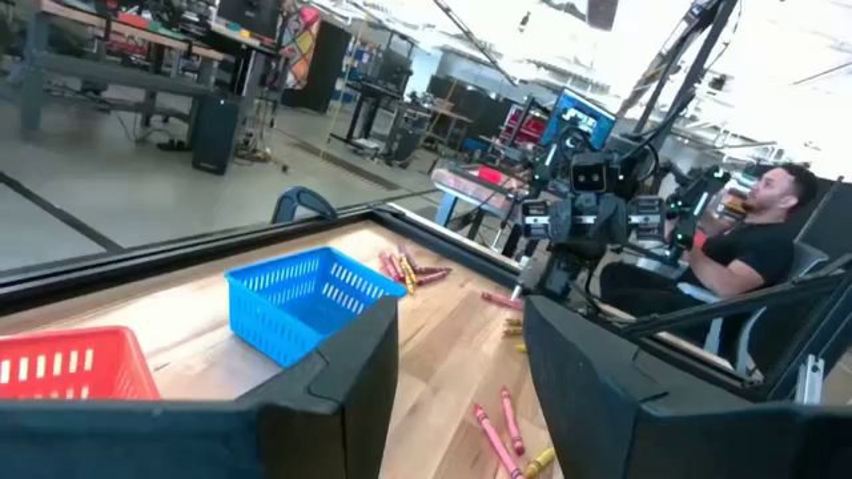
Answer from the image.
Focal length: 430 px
Which is farther from the fingertips of the gripper in this image, the yellow crayon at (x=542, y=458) or the orange basket at (x=72, y=363)?
The yellow crayon
The blue basket at (x=300, y=293) stays where it is. Does the yellow crayon need to be moved left or right to reach it?
Left
To drag the blue basket at (x=300, y=293) across to the yellow crayon, does it go up or down in the image?
Down
